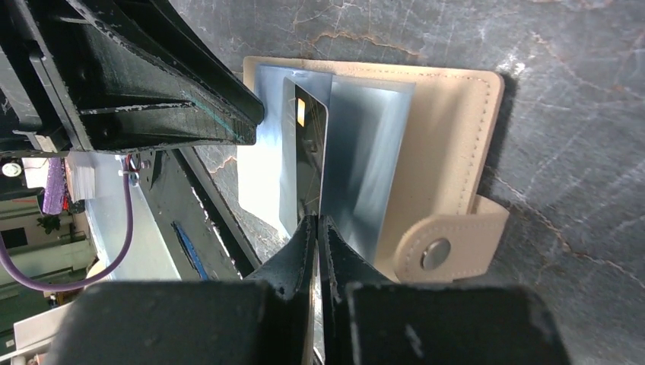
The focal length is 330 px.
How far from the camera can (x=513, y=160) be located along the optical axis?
0.355 ft

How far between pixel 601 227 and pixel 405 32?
0.307 ft

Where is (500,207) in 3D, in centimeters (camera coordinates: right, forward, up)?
(6.2, 11.2, -0.8)

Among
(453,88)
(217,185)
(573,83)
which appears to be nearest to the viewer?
(573,83)

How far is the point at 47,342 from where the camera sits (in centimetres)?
285.5

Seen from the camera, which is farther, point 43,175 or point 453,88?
point 43,175

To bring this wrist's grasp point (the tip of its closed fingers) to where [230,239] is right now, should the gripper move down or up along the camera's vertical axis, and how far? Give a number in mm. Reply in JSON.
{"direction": "down", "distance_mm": 30}

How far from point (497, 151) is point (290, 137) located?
0.09 metres

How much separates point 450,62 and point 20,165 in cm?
148.0

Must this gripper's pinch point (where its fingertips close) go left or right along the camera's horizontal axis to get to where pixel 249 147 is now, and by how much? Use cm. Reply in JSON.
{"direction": "left", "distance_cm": 4.5}

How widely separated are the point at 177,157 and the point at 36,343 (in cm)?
369.3

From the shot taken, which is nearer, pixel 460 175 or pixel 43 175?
pixel 460 175

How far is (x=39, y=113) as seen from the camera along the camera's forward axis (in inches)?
5.73

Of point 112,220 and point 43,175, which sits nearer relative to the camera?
point 112,220

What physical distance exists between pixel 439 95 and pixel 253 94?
0.357 ft

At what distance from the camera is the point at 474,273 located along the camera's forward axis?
0.365ft

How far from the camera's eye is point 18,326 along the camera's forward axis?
2805mm

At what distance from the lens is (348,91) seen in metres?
0.14

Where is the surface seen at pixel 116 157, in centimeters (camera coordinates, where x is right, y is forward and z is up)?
(-29.6, 47.3, 3.8)

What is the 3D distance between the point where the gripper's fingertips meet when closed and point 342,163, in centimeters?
2.9

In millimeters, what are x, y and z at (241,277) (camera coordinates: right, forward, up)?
(-64, 263, -75)

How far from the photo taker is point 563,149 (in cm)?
9.8

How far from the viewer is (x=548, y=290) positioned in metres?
0.11

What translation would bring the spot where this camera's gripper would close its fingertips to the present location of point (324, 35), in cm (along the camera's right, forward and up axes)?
(0.3, 1.1, 9.0)

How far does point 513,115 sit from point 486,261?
4.9cm

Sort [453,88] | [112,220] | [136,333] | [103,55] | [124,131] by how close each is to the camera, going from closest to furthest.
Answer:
[136,333]
[453,88]
[103,55]
[124,131]
[112,220]

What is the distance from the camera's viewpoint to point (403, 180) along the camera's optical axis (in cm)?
13.6
